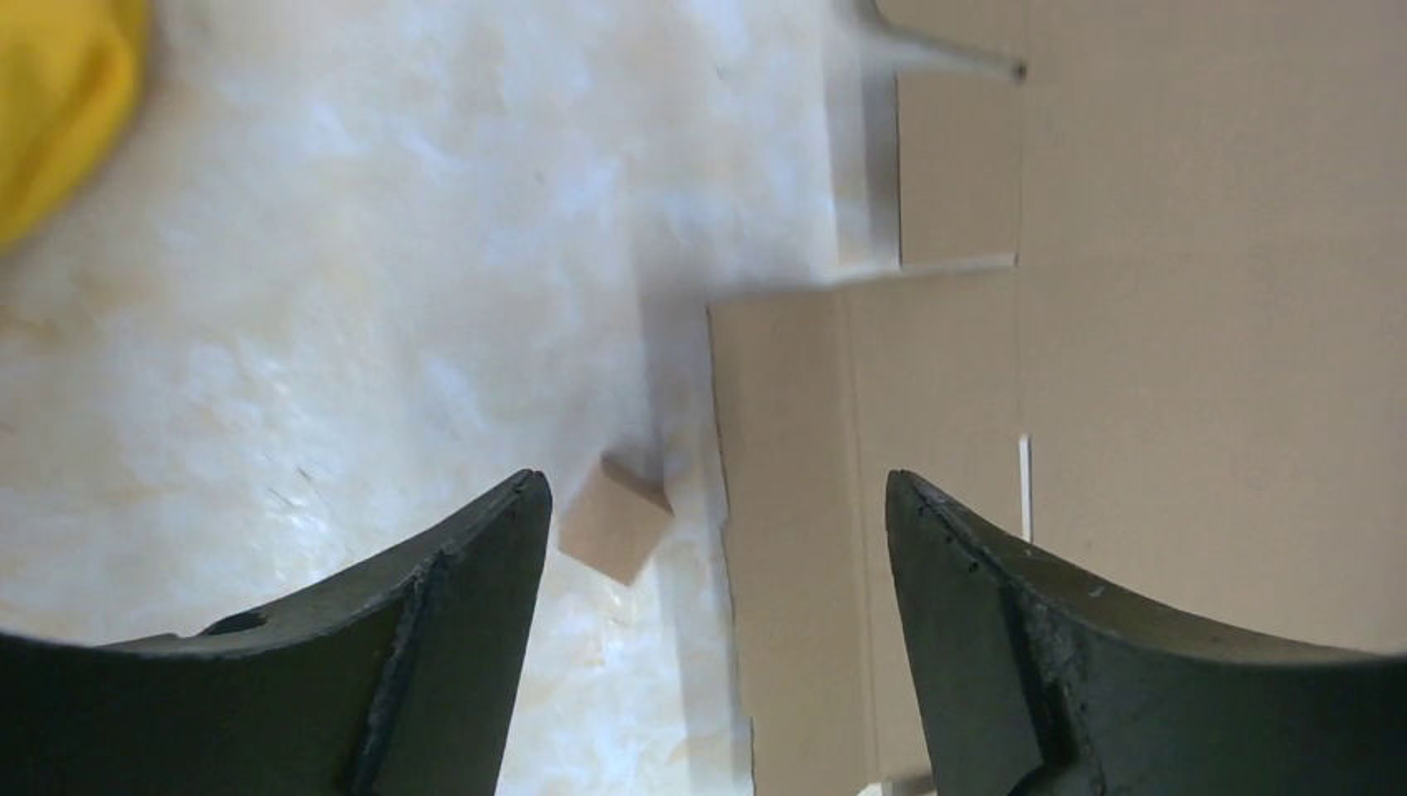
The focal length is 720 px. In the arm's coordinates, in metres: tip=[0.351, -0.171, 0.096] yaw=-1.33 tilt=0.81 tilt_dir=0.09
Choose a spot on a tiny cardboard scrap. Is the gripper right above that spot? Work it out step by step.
Tiny cardboard scrap: pixel (618, 518)
Where the gripper would land: (678, 441)
Offset right in the image ~ -0.019 m
Offset up in the image ~ -0.020 m
Image right, in the arm's axes = (cos(yaw), sin(yaw)) = (cos(-1.33), sin(-1.33)) = (0.238, -0.971)
Image up, in the arm's axes = (-sin(yaw), cos(yaw)) = (0.971, 0.238)
Move = offset right * image right + offset up * image up = -0.019 * (0.238, -0.971) + (-0.020) * (0.971, 0.238) = (-0.024, 0.014) m
Goal = tip + move = (0.351, -0.171) + (-0.024, 0.014) = (0.327, -0.157) m
Length of the move = sqrt((-0.024)**2 + 0.014**2) = 0.028 m
Lined up (within 0.02 m)? 0.028 >= 0.02, so no
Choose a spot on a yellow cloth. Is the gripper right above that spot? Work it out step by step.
Yellow cloth: pixel (70, 40)
Where the gripper would land: (678, 441)
Offset right in the image ~ -0.142 m
Offset up in the image ~ 0.099 m
Image right, in the arm's axes = (cos(yaw), sin(yaw)) = (cos(-1.33), sin(-1.33)) = (0.238, -0.971)
Image up, in the arm's axes = (-sin(yaw), cos(yaw)) = (0.971, 0.238)
Move = offset right * image right + offset up * image up = -0.142 * (0.238, -0.971) + 0.099 * (0.971, 0.238) = (0.062, 0.161) m
Goal = tip + move = (0.351, -0.171) + (0.062, 0.161) = (0.413, -0.010) m
Length of the move = sqrt(0.062**2 + 0.161**2) = 0.173 m
Lined up (within 0.02 m)? 0.173 >= 0.02, so no
